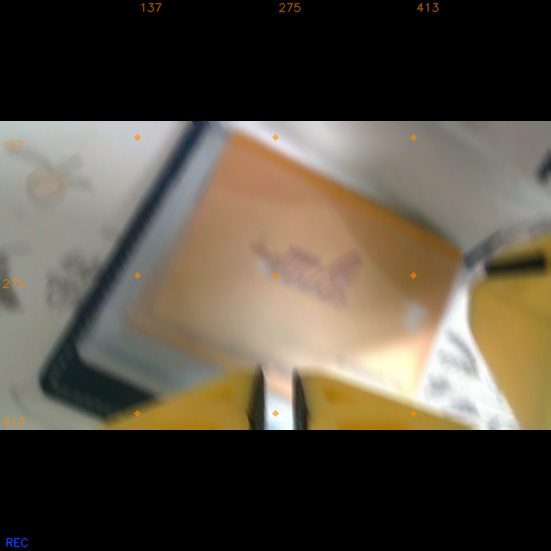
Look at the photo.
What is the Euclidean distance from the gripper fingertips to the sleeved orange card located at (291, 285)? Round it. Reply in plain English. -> The gap from the gripper tips to the sleeved orange card located at (291, 285) is around 0.04 m.
